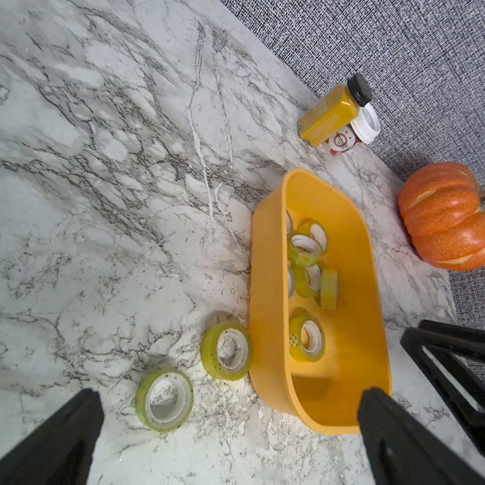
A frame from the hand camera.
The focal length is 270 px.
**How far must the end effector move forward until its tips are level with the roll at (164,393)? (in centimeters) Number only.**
7.9

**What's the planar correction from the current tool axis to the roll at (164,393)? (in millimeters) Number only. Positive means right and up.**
-47, -103

